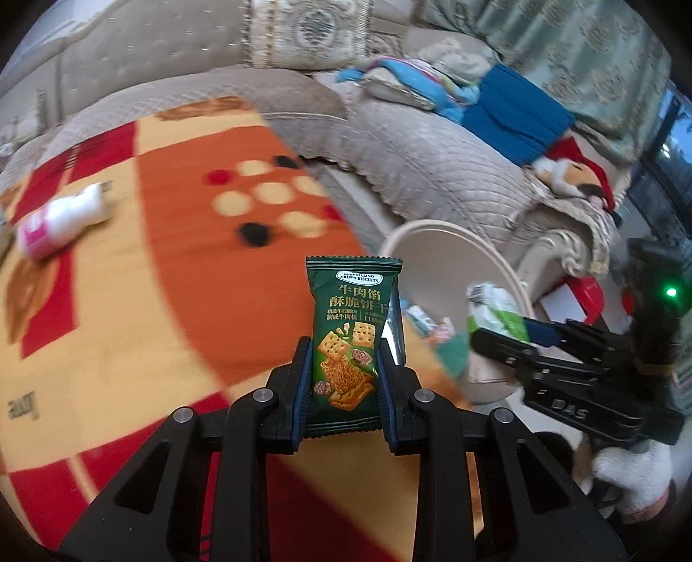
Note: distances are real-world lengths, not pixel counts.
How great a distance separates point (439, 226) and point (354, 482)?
0.346m

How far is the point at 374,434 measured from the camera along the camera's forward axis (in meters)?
0.137

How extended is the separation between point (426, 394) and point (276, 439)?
0.048 meters

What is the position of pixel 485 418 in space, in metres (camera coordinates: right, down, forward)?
(0.047, 0.045, 0.070)

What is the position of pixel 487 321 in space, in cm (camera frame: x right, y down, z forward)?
(9.8, 2.6, 15.9)

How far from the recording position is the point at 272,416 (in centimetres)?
7.2

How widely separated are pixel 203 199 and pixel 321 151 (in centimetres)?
100.5

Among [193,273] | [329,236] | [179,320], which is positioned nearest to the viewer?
[179,320]

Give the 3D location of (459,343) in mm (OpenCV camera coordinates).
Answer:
(192, 100, 401)

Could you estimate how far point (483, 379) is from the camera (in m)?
0.146

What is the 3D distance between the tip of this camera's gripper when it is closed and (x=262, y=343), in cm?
5.5

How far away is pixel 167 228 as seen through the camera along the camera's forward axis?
0.189 m

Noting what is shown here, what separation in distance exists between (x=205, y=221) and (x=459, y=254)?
1.210ft

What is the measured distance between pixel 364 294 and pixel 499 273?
353 mm

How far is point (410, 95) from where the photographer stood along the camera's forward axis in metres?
0.770

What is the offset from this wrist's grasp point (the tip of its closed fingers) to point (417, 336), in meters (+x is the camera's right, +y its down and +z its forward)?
(0.054, 0.005, 0.055)

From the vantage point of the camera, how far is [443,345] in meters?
0.419

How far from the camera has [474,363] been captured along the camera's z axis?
15.6cm

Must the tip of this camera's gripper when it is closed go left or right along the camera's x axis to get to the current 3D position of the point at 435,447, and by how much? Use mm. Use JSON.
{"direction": "right", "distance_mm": 24}

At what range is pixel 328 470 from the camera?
12.1cm

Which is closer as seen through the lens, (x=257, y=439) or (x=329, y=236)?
(x=257, y=439)

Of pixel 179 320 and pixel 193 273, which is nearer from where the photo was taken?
pixel 179 320

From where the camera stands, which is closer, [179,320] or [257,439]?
[257,439]

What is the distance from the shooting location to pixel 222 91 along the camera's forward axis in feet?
2.337

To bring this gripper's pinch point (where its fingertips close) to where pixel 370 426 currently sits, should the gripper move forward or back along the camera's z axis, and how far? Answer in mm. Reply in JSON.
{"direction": "back", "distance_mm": 29}

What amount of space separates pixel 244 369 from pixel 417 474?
0.122 metres

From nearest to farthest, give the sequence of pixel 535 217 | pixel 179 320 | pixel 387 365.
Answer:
1. pixel 387 365
2. pixel 179 320
3. pixel 535 217
